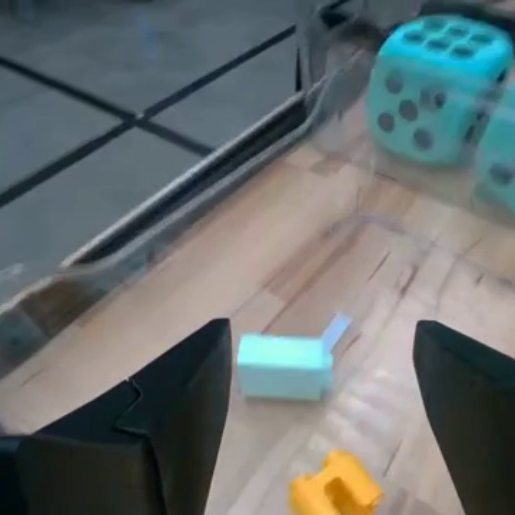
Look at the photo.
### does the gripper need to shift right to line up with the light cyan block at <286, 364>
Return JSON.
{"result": false}

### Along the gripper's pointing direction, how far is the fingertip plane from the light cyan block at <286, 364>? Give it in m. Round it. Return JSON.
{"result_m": 0.08}

